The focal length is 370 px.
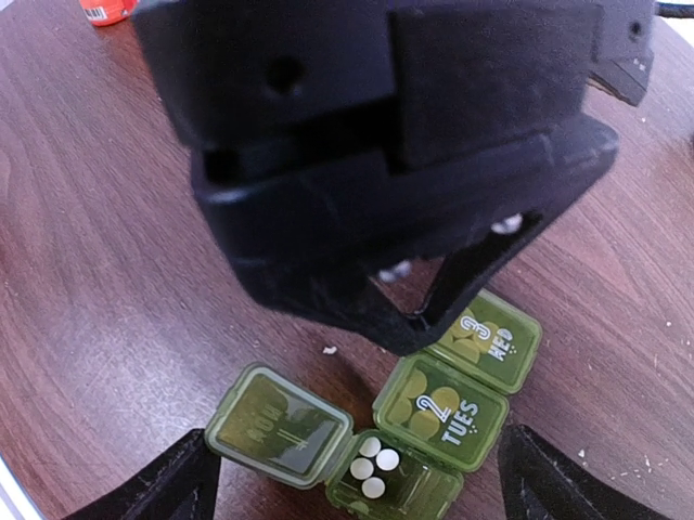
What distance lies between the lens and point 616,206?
0.168 metres

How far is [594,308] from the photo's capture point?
147mm

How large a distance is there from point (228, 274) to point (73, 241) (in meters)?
0.084

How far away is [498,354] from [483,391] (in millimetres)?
13

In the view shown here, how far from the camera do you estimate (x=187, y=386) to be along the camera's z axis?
0.410 ft

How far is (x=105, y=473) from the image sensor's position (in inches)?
4.27

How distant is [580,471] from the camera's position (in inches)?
2.38

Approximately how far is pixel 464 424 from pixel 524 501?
0.107 ft

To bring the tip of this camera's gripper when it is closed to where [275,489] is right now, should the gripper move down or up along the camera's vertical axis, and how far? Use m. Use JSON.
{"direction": "down", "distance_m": 0.031}

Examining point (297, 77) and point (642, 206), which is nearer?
point (297, 77)

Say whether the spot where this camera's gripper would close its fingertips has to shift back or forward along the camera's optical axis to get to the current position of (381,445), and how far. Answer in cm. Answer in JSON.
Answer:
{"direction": "forward", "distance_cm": 2.2}

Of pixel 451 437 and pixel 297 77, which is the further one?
pixel 451 437

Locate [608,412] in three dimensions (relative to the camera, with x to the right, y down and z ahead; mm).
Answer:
(119, 72, 131)

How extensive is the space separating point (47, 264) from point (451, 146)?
0.185m

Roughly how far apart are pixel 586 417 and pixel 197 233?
0.617 feet

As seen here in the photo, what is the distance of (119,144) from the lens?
158mm

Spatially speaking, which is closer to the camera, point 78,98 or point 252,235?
point 252,235

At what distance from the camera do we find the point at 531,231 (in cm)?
6.6

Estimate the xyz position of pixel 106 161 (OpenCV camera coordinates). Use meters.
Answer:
(-0.125, -0.049, 0.155)

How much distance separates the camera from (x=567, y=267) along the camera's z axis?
0.153 m

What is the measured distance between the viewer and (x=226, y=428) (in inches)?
3.39

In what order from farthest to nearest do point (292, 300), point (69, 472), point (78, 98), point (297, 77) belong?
point (78, 98)
point (69, 472)
point (292, 300)
point (297, 77)

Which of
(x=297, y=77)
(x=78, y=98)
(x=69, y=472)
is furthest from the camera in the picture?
(x=78, y=98)

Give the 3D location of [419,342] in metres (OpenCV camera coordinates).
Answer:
(0.019, 0.024, 0.101)

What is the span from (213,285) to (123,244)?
0.049 meters

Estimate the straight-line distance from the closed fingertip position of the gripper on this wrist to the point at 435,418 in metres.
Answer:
0.028

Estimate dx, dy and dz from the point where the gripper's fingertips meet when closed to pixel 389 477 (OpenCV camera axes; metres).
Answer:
(0.011, 0.021, 0.018)
